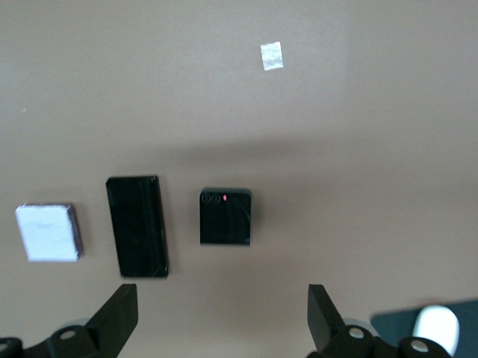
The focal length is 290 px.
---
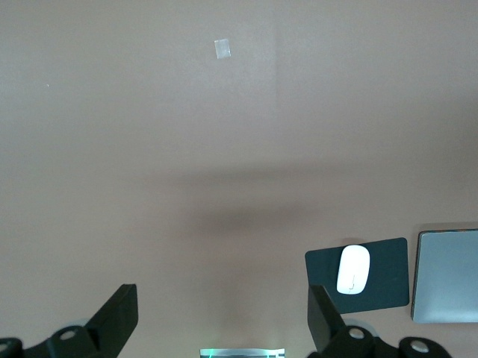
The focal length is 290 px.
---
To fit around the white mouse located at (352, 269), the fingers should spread 0.058 m.
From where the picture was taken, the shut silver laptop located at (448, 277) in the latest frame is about 0.588 m away.
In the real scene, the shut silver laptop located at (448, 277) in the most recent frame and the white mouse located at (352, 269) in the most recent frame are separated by 0.203 m, point to point.
